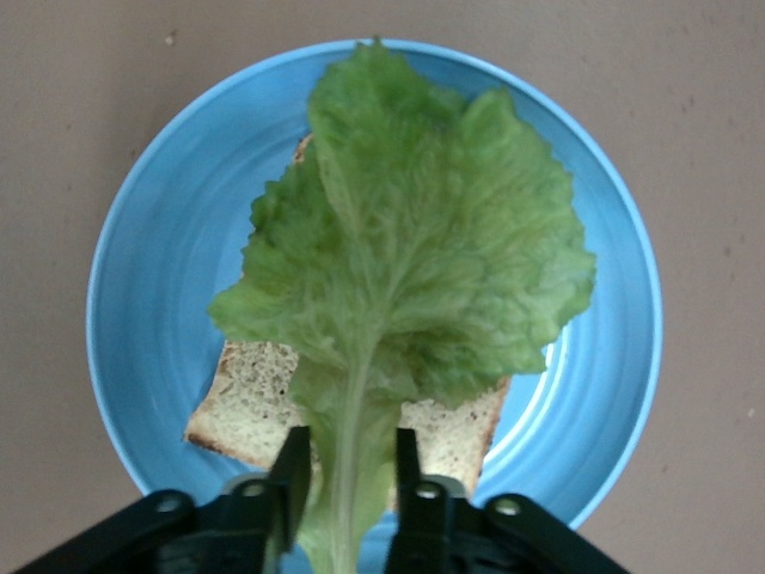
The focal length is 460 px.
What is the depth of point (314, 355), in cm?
13.4
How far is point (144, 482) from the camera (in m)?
0.163
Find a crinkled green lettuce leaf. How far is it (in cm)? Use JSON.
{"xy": [407, 264], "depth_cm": 13.2}
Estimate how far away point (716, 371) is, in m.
0.186
